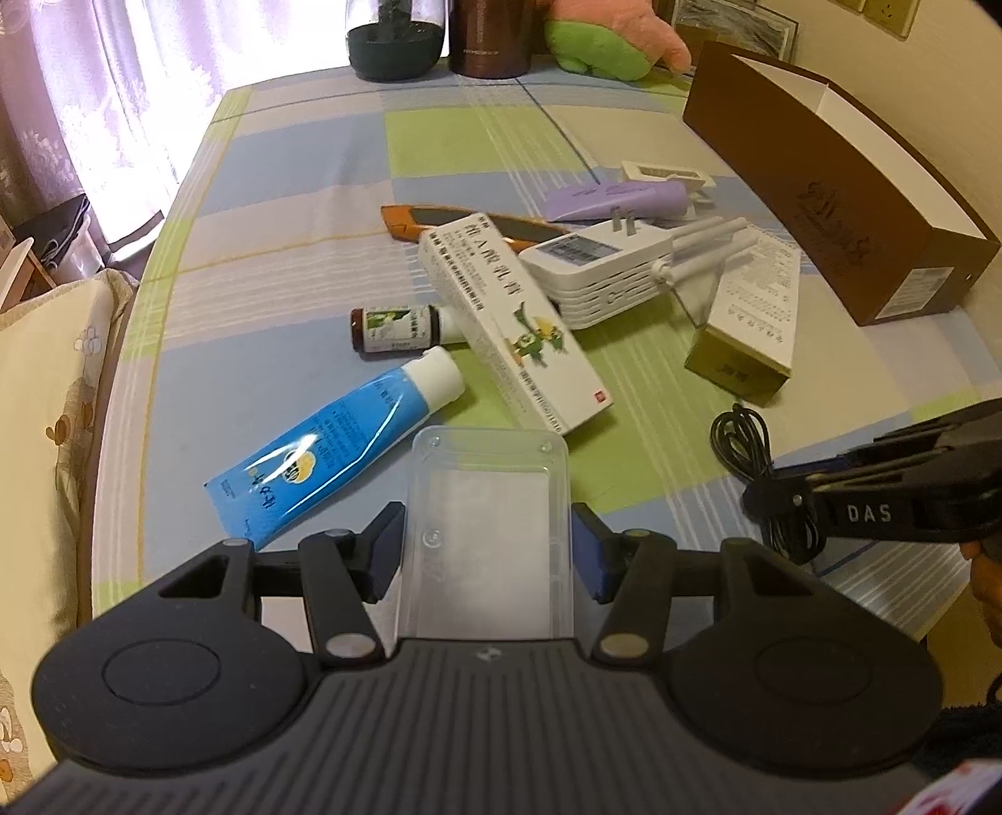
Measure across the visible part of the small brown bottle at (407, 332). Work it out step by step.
True span ~ 2.3 cm
Edges: (406, 307), (409, 351)
Span in pixels = sqrt((409 - 406)**2 + (351 - 307)**2) = 44 px
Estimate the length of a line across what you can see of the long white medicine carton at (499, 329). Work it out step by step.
True span ~ 4.7 cm
Edges: (471, 348), (547, 298)
Span in pixels = sqrt((547 - 471)**2 + (348 - 298)**2) = 91 px
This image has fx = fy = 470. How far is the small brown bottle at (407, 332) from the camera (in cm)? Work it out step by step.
Depth = focal length * true span / span in pixels = 470 * 2.3 / 44 = 24.6 cm
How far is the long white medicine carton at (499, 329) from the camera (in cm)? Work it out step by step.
Depth = focal length * true span / span in pixels = 470 * 4.7 / 91 = 24.3 cm
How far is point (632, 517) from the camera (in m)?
0.217
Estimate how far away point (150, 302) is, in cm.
27.0
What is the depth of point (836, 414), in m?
0.256
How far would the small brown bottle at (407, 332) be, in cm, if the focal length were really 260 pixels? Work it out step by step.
Depth = focal length * true span / span in pixels = 260 * 2.3 / 44 = 13.6 cm
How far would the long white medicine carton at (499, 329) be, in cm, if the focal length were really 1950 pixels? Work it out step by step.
Depth = focal length * true span / span in pixels = 1950 * 4.7 / 91 = 100.7 cm
